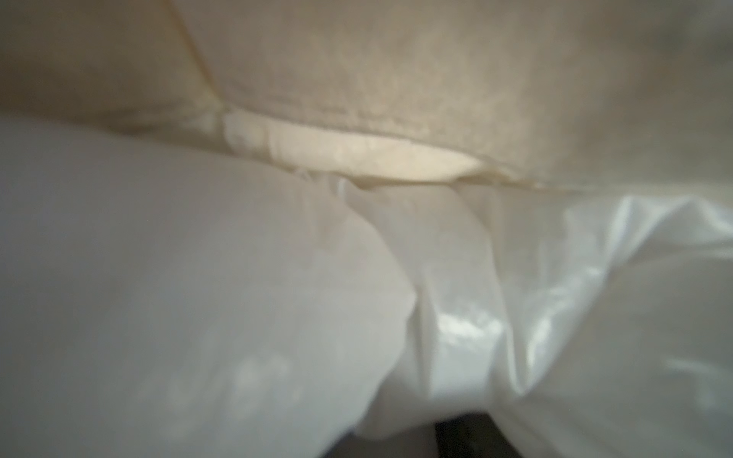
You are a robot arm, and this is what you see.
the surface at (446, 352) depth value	72 mm
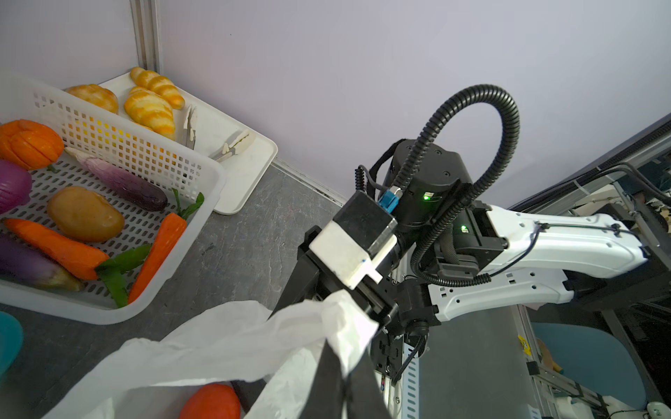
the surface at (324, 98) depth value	569 mm
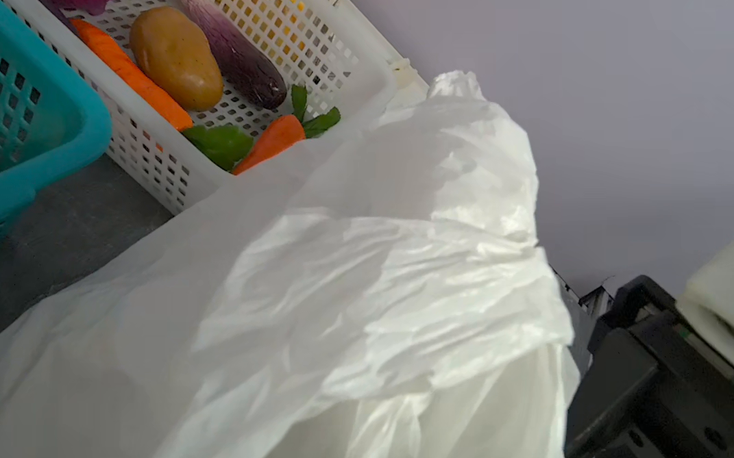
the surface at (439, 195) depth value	123 mm
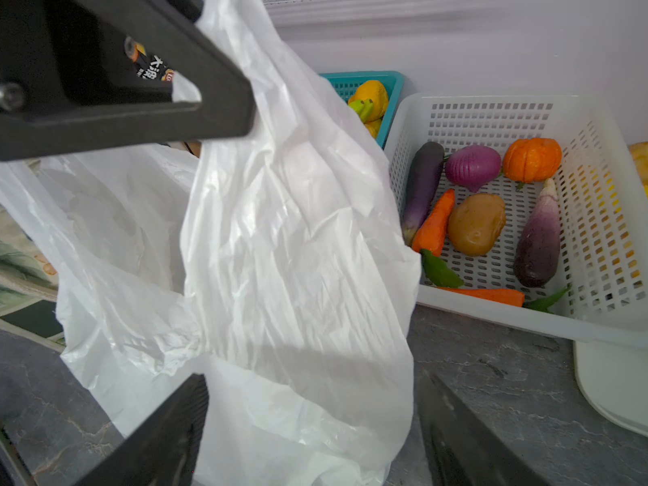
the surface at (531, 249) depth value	338 mm
